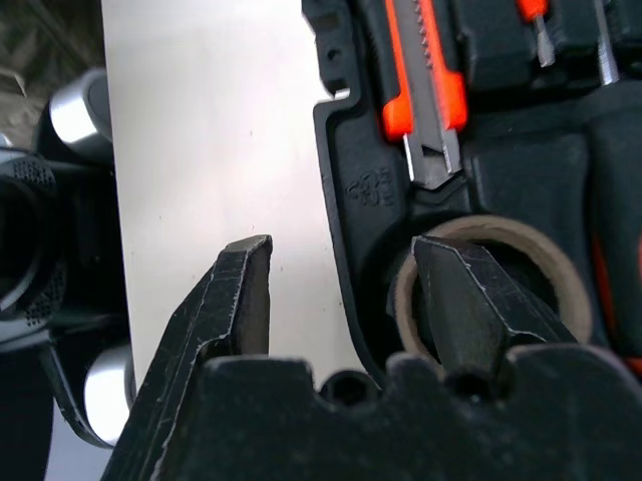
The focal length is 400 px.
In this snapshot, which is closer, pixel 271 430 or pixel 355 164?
pixel 271 430

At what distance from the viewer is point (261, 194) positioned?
159mm

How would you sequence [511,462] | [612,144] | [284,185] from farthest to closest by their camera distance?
1. [284,185]
2. [612,144]
3. [511,462]

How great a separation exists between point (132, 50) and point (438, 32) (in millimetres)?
141

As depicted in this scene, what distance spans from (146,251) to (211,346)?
0.12m

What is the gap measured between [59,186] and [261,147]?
192 mm

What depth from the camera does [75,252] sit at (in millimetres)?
269

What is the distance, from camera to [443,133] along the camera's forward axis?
12.7 cm

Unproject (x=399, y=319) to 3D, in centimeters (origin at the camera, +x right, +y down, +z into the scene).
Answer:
(2.5, 2.5, 12.0)

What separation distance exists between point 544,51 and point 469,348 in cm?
10.6

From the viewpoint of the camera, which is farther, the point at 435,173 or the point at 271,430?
the point at 435,173

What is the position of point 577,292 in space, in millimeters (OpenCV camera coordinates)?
(68, 14, 104)

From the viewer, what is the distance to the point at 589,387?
0.06m

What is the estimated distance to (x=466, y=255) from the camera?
0.287ft

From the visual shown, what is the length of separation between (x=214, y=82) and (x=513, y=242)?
0.14m

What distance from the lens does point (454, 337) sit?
8.9 cm

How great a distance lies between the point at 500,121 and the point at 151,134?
14.2cm

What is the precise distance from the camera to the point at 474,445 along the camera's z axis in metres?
0.05

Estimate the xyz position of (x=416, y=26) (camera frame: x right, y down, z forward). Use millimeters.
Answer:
(33, -70, 132)

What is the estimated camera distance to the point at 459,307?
3.31 inches

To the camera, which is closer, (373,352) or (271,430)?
(271,430)

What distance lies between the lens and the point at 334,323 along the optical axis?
0.459 ft

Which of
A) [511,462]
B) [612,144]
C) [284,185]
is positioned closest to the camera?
[511,462]
